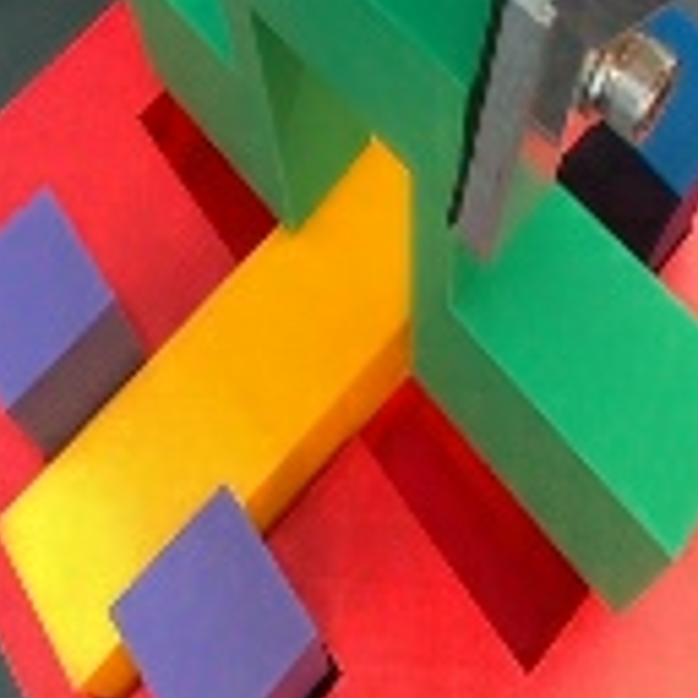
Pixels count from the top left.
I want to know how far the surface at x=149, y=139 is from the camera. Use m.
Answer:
0.259
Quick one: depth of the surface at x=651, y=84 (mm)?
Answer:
107
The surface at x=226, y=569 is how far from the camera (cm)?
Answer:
17.1
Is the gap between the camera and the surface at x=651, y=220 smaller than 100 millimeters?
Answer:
No.
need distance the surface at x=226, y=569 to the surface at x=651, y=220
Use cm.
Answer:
11.5
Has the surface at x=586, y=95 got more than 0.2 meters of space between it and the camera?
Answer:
No.
